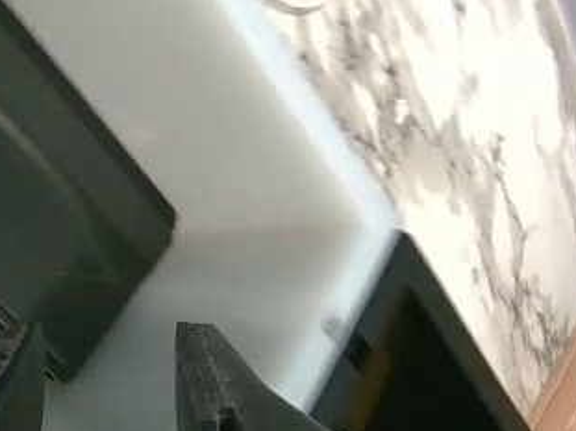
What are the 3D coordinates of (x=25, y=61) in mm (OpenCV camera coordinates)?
(-62, -37, 184)

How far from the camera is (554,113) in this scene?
45.6 cm

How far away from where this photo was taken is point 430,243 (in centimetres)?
35.9

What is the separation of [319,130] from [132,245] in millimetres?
62

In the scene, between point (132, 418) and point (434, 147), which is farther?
point (434, 147)

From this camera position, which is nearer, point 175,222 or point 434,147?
point 175,222

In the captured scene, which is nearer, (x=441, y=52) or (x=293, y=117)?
(x=293, y=117)

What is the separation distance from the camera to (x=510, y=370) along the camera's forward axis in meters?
0.411

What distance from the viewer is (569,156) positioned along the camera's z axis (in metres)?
0.470

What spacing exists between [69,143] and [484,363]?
12.5 centimetres

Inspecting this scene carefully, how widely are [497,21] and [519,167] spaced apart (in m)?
0.072

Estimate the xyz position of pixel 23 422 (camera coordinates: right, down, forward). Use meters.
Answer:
(-0.045, 0.036, 0.131)

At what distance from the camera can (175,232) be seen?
21.6 cm

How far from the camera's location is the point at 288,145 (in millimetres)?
177

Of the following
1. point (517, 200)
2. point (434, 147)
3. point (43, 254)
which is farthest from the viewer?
point (517, 200)

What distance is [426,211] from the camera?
35.9 centimetres

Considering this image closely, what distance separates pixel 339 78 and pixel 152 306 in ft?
0.482

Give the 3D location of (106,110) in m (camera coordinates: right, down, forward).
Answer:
(-0.045, -0.026, 0.194)

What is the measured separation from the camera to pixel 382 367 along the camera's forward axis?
20.2 cm

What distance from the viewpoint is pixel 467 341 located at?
22.0cm

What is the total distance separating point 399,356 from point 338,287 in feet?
0.150

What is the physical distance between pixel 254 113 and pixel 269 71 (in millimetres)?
11

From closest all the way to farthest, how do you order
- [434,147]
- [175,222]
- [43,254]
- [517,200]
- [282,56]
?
[282,56] → [43,254] → [175,222] → [434,147] → [517,200]
